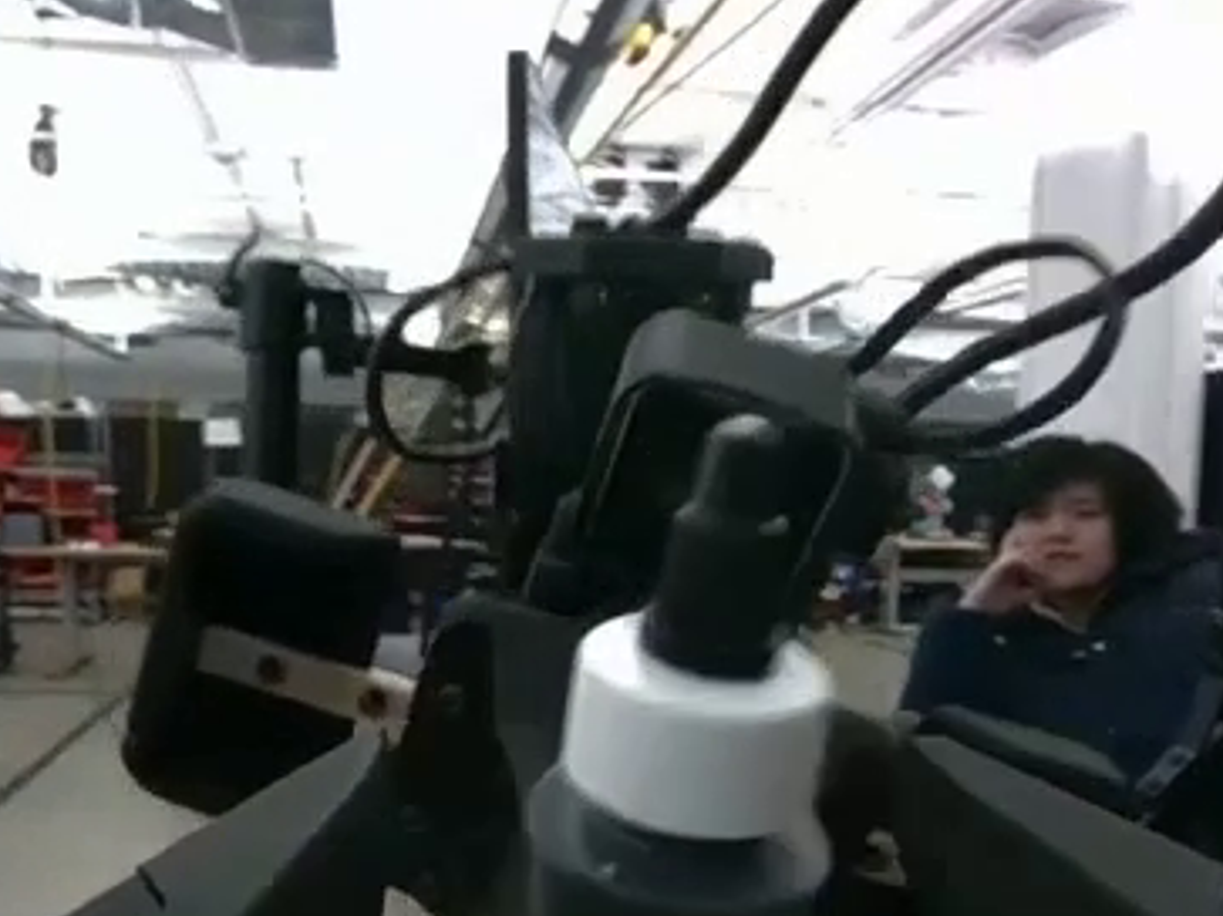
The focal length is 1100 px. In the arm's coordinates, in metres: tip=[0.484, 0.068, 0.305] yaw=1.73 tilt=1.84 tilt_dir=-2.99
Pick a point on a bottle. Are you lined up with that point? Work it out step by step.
Bottle: pixel (672, 830)
Going straight down, the gripper lands at: (653, 776)
Gap right in the image: about 0.002 m
Gap up in the image: about 0.000 m
Image right, in the arm's axes = (cos(yaw), sin(yaw)) = (cos(1.73), sin(1.73)) = (-0.159, 0.987)
Image up, in the arm's axes = (-sin(yaw), cos(yaw)) = (-0.987, -0.159)
Move = gap right * image right + gap up * image up = 0.002 * (-0.159, 0.987) + 0.000 * (-0.987, -0.159) = (0.000, 0.002) m
Target = tip + move = (0.484, 0.068) + (0.000, 0.002) = (0.484, 0.070) m
Length of the move = sqrt(0.000^2 + 0.002^2) = 0.002 m
Lined up (within 0.02 m)? 0.002 < 0.02, so yes
